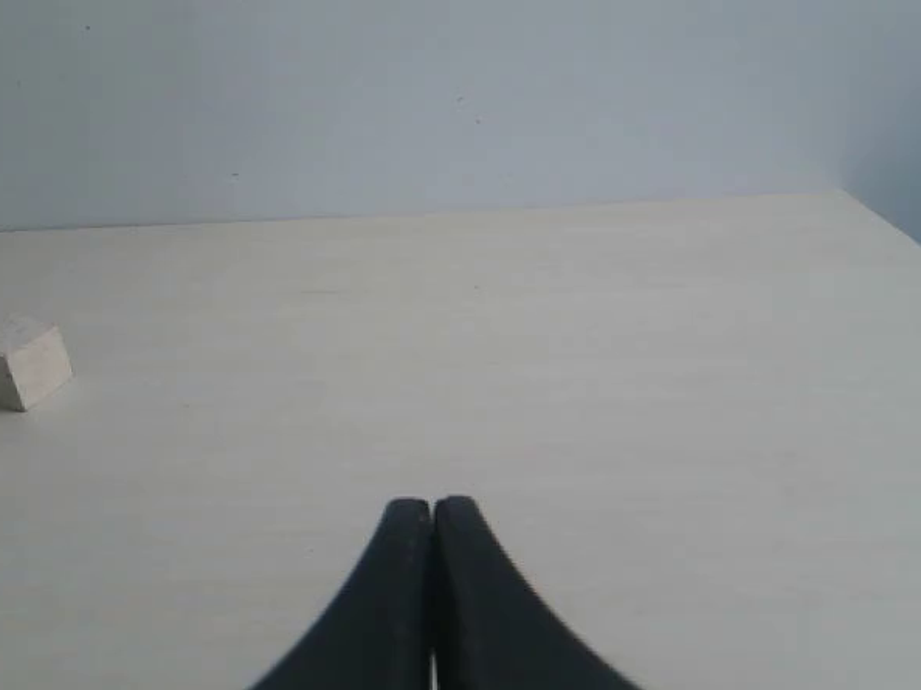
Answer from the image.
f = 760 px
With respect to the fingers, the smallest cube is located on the left.
